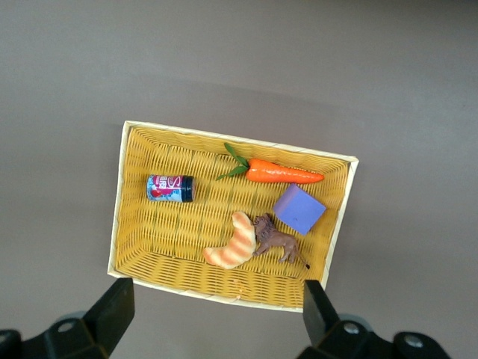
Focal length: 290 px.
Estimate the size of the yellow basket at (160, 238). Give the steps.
Real span ≈ 37.9 cm
Opposite edges: (115, 200), (336, 237)
Apparent span = sqrt((336 - 115)^2 + (237 - 200)^2) = 224 px
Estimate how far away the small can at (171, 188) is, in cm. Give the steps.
Real span ≈ 8.3 cm
Opposite edges: (146, 188), (194, 189)
Apparent span = sqrt((194 - 146)^2 + (189 - 188)^2) = 48 px
Distance from the camera = focal length * real span / apparent span = 290 * 8.3 / 48 = 50.1 cm
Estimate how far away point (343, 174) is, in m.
0.490
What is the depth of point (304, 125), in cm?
52.6
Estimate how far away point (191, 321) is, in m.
0.590
